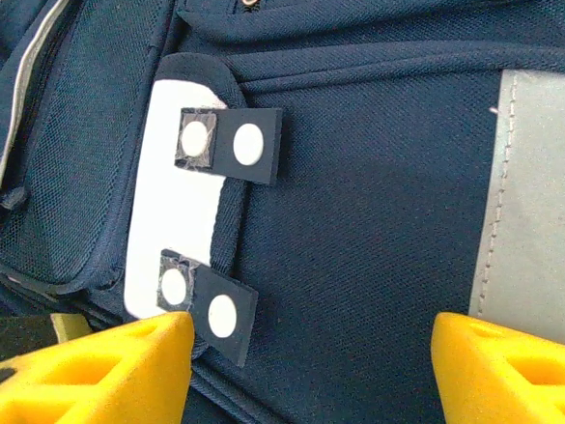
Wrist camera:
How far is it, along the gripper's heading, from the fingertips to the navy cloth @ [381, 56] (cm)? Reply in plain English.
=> Counting only the direction the gripper points, the navy cloth @ [381, 56] is ahead of the jaw tips by 5.3 cm.
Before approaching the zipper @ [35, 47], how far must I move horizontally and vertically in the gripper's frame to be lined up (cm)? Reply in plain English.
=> The alignment correction needed for the zipper @ [35, 47] in the tool frame is 16.9 cm left and 5.0 cm up.
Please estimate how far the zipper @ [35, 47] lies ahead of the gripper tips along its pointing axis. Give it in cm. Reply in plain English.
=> Along the tool axis, the zipper @ [35, 47] sits beyond the tool tip by 17.3 cm.
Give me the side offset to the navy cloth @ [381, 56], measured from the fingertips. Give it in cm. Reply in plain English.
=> The off-center distance of the navy cloth @ [381, 56] from the gripper centerline is 2.0 cm right.
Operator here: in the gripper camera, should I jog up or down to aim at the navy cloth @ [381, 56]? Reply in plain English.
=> To face the navy cloth @ [381, 56] head-on, the arm should shift in its camera frame up.
